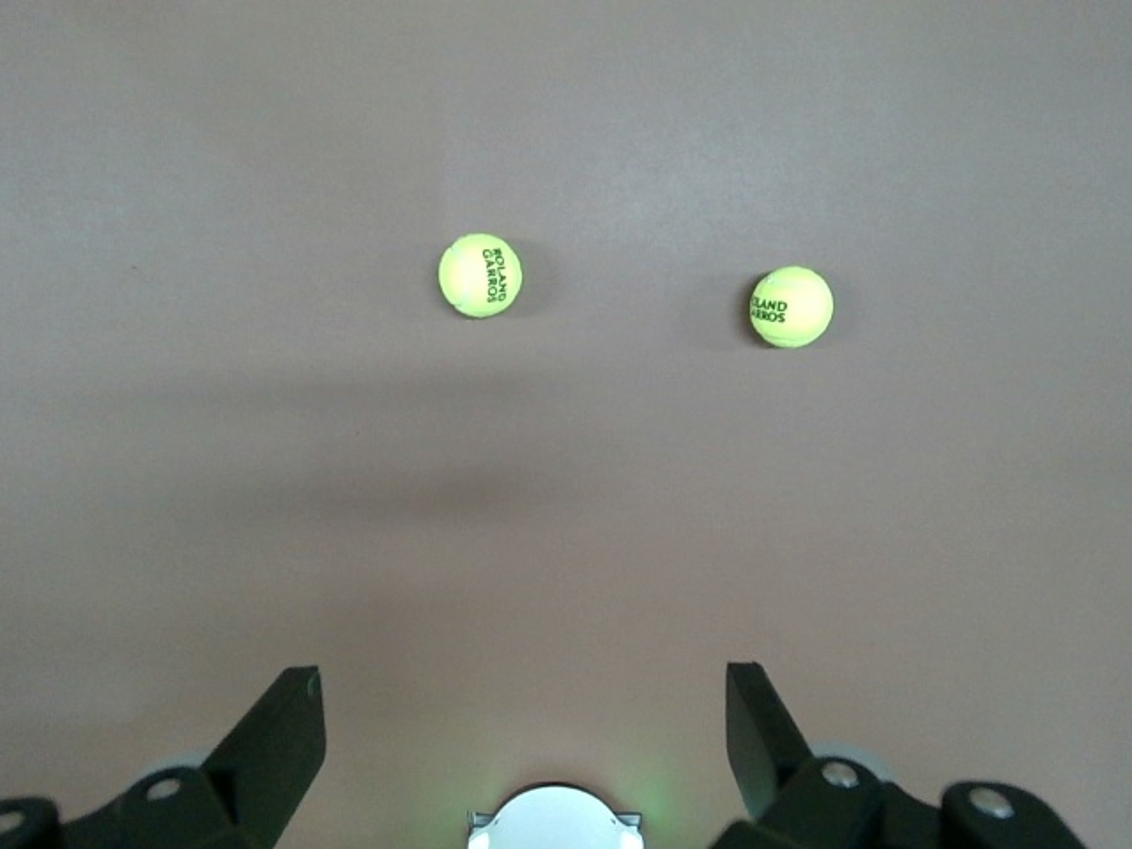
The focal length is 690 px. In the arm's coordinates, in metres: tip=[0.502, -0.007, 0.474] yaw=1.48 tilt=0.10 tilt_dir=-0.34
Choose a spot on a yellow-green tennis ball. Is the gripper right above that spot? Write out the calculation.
Yellow-green tennis ball: pixel (481, 273)
Spot straight below the gripper: (566, 381)
Error right in the image ≈ -0.067 m
Error up in the image ≈ 0.098 m
Image right, in the arm's axes = (cos(yaw), sin(yaw)) = (cos(1.48), sin(1.48)) = (0.091, 0.996)
Image up, in the arm's axes = (-sin(yaw), cos(yaw)) = (-0.996, 0.091)
Move = error right * image right + error up * image up = -0.067 * (0.091, 0.996) + 0.098 * (-0.996, 0.091) = (-0.104, -0.058) m
New position = tip + move = (0.502, -0.007) + (-0.104, -0.058) = (0.398, -0.065) m
Distance to move = sqrt((-0.104)^2 + (-0.058)^2) = 0.119 m
Lined up (within 0.02 m)? 0.119 >= 0.02, so no
